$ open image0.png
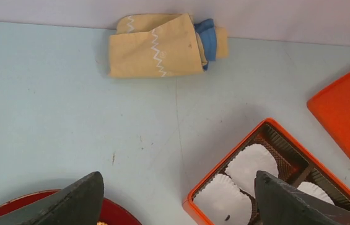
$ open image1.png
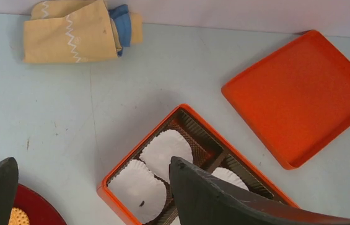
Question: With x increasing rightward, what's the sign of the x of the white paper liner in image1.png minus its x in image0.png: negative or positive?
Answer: negative

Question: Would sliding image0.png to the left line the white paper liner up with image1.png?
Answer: yes

